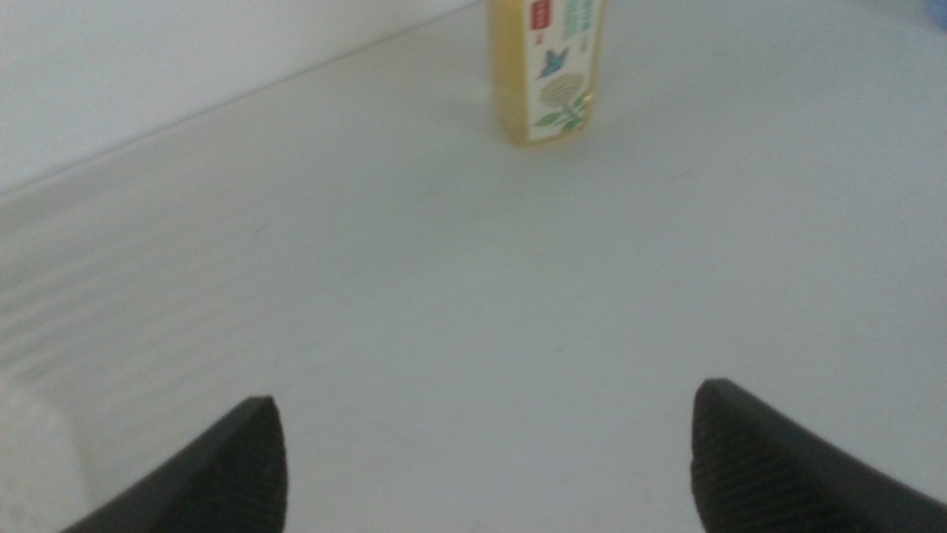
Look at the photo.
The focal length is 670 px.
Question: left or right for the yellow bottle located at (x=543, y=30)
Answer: Right.

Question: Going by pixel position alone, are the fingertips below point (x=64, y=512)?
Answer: No.

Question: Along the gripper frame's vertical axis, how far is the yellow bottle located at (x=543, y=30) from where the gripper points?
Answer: Up by 61 mm.

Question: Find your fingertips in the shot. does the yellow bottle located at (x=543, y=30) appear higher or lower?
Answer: Higher.

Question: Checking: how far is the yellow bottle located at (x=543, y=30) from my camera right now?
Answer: 358 mm.

